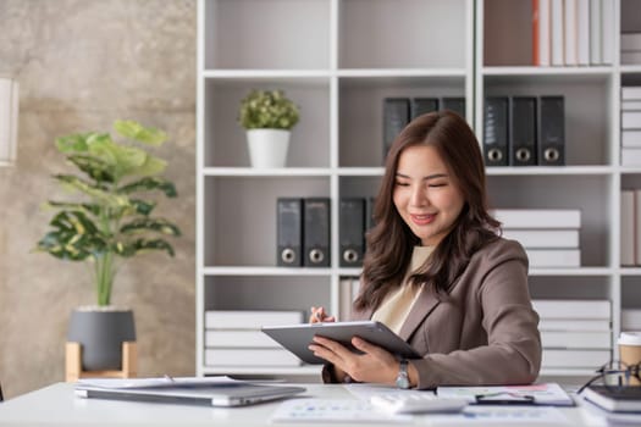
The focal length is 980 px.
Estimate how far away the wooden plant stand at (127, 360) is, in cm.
383.0
